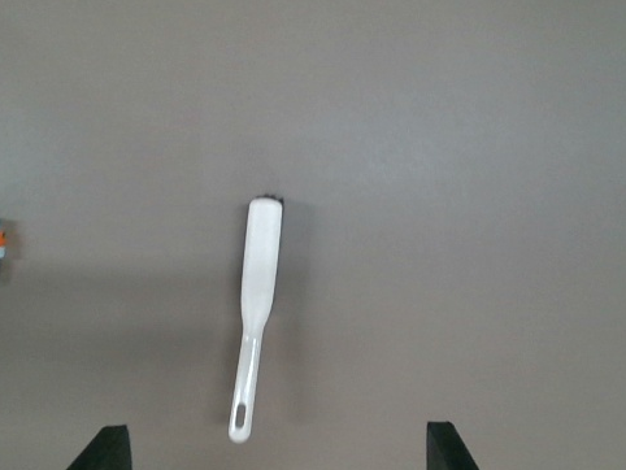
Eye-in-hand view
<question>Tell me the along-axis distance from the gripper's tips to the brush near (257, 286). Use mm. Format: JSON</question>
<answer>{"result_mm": 419}</answer>
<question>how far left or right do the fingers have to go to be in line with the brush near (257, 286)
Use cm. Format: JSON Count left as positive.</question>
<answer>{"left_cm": 4.8}</answer>
